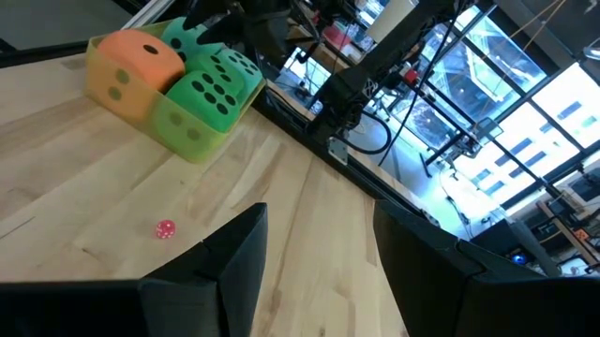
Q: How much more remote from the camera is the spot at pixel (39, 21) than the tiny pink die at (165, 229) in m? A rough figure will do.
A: 1.0
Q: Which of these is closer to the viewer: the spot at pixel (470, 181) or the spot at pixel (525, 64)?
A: spot at pixel (525, 64)
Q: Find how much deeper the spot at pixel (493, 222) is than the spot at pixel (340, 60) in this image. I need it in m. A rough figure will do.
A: 2.3
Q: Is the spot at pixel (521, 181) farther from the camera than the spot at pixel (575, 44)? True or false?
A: true
